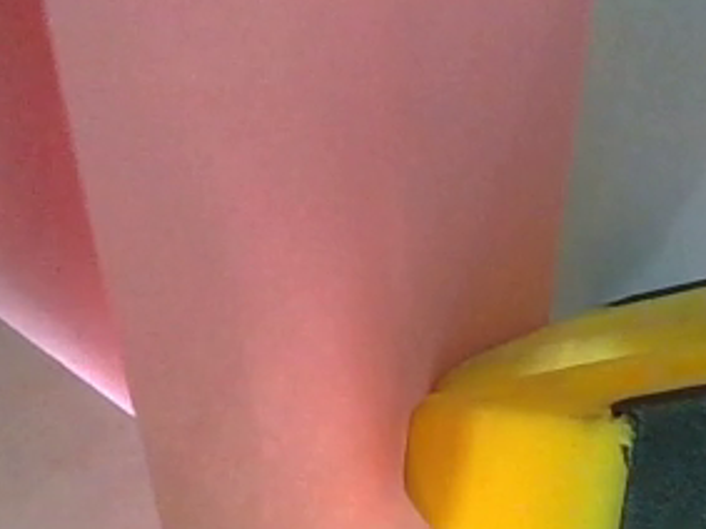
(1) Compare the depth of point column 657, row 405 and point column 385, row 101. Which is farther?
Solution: point column 385, row 101
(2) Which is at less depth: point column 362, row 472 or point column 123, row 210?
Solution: point column 123, row 210
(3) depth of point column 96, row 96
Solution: 3.9 inches
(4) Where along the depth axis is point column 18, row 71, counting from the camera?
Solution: 3.6 inches
